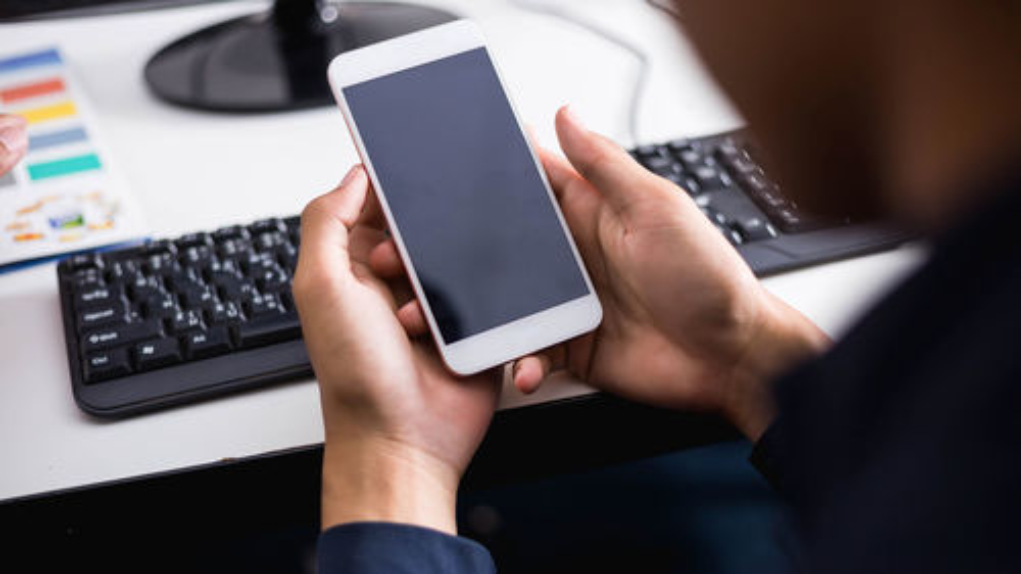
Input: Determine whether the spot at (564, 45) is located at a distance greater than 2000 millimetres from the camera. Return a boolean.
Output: False
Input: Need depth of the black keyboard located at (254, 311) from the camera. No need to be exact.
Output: 727 millimetres.
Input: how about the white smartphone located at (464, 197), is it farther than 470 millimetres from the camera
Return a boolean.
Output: True
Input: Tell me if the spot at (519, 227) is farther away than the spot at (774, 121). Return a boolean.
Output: True
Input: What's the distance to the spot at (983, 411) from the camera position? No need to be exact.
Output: 505 millimetres.
